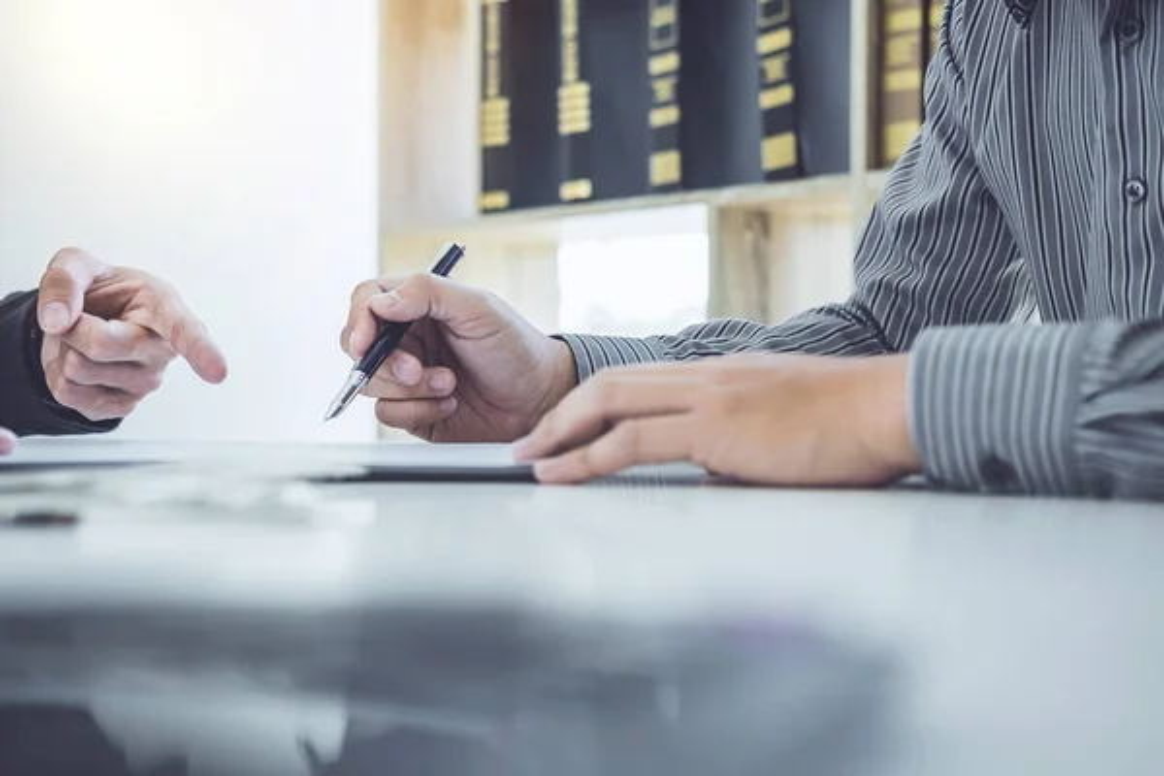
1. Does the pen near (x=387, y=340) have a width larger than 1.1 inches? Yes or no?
no
